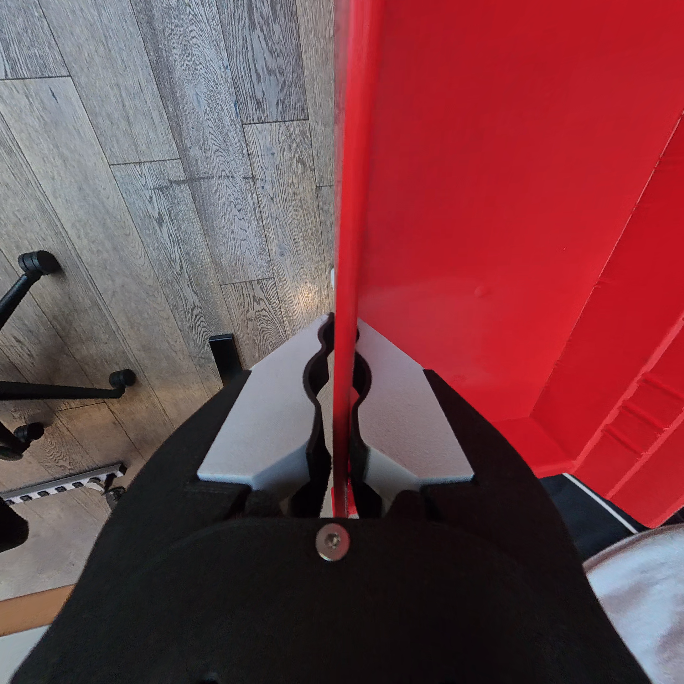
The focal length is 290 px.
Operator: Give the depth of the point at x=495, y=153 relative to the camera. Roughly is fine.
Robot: Looks like 15 cm.
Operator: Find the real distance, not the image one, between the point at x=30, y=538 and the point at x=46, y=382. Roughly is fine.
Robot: It's about 90 cm.
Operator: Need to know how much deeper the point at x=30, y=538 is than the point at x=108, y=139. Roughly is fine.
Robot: That's about 59 cm.
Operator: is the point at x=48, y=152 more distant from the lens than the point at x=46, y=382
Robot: nope
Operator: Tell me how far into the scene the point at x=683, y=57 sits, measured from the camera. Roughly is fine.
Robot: About 13 cm.
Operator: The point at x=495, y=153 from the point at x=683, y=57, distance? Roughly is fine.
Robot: Close to 9 cm.
